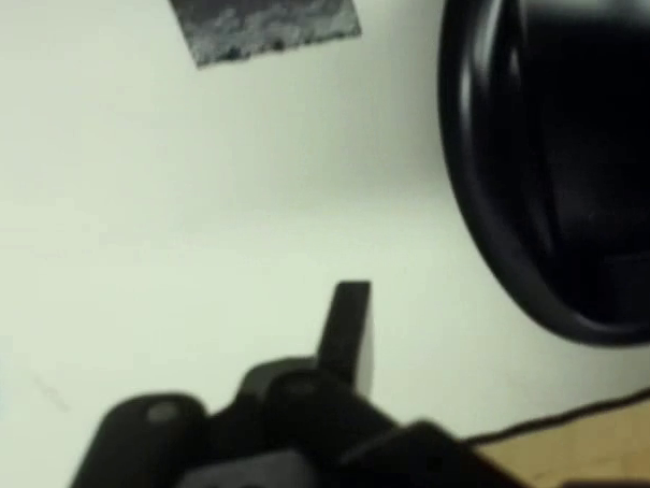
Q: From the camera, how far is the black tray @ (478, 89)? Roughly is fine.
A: 8 inches or so.
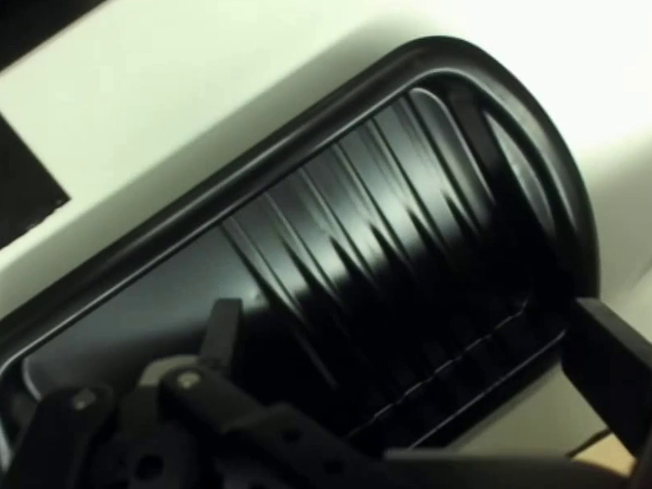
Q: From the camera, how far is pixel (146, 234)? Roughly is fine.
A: 8 inches or so.
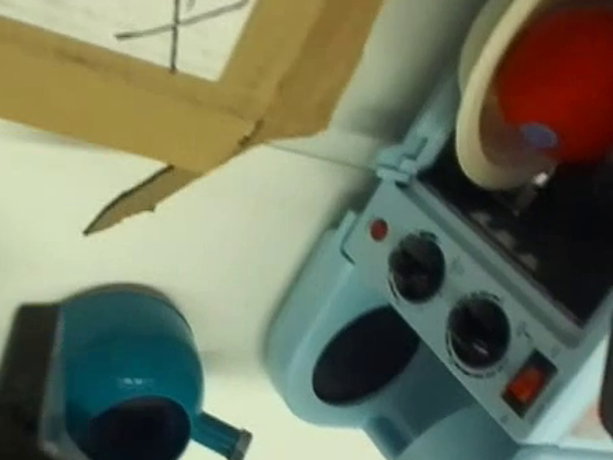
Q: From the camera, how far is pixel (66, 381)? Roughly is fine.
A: 22 inches or so.
